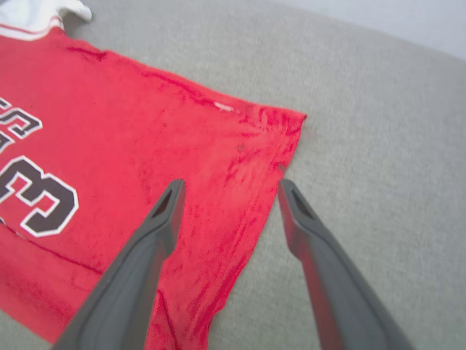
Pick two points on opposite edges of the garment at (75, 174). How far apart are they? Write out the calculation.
Real span ~ 24.4 cm
Endpoints: (7, 312), (132, 60)
Apparent span = sqrt((132 - 7)**2 + (312 - 60)**2) = 281 px
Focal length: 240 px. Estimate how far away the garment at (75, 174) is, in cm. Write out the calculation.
Distance = focal length * real span / apparent span = 240 * 24.4 / 281 = 20.8 cm
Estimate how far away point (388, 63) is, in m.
0.27
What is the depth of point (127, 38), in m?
0.28
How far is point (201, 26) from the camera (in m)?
0.29
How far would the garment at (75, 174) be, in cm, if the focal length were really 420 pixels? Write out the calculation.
Distance = focal length * real span / apparent span = 420 * 24.4 / 281 = 36.5 cm
